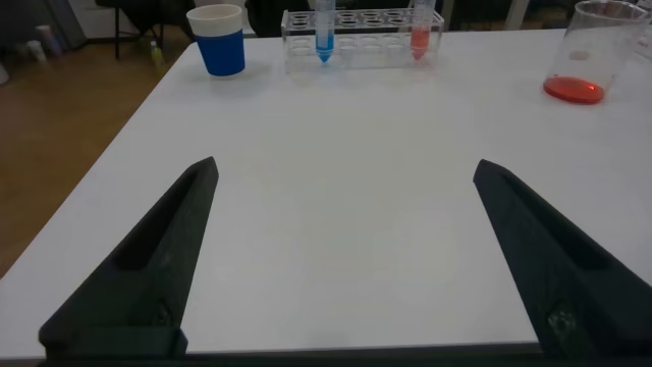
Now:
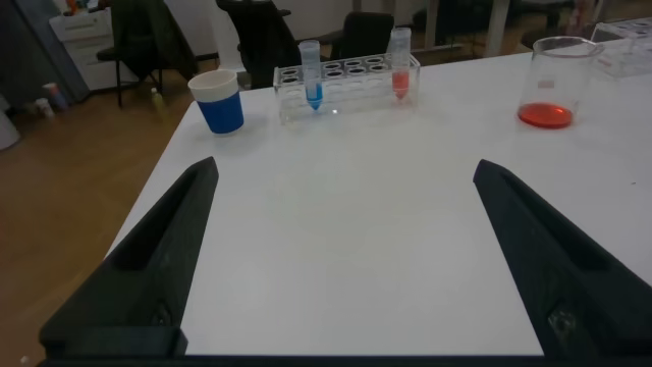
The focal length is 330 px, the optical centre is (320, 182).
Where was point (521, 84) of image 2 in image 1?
[547, 58]
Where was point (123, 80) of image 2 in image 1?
[122, 30]
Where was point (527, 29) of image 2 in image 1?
[545, 20]
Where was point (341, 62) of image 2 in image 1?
[358, 12]
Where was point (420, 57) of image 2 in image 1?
hidden
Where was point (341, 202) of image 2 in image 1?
[345, 156]
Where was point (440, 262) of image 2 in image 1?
[451, 226]
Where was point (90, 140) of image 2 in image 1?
[83, 89]
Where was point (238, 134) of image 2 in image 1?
[238, 78]
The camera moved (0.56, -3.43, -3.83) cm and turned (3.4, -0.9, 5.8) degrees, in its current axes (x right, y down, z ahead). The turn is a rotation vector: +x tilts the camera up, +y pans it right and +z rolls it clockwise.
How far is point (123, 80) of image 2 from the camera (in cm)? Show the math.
In image 1: (122, 30)
Lens distortion: small
With the camera's turn undone = (122, 30) rotated by (-3.4, 0.9, -5.8) degrees = (121, 74)
Shift in y = 74 - 80 = -6 px, too small to triangulate
Depth by eye ~ 285.5 cm
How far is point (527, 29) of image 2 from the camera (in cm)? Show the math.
In image 1: (545, 20)
Lens distortion: small
With the camera's turn undone = (545, 20) rotated by (-3.4, 0.9, -5.8) degrees = (530, 21)
Shift in y = 21 - 29 = -8 px, too small to triangulate
Depth by eye ~ 288.0 cm
